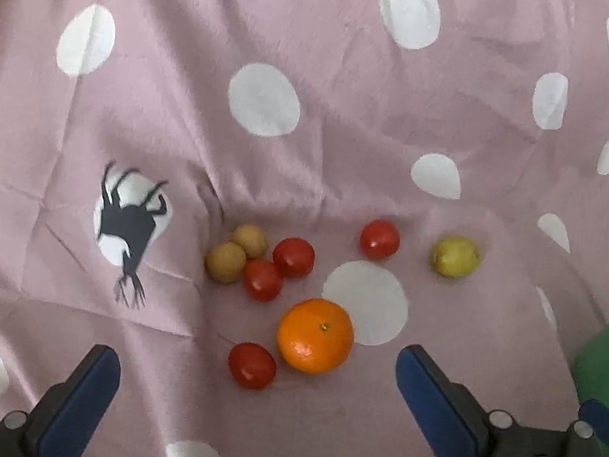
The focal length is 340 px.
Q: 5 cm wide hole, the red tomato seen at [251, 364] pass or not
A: Yes
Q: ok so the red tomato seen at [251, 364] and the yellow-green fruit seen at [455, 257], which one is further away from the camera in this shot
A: The yellow-green fruit is the more distant one.
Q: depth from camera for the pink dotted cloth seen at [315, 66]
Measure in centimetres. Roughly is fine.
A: The depth is 26 cm.
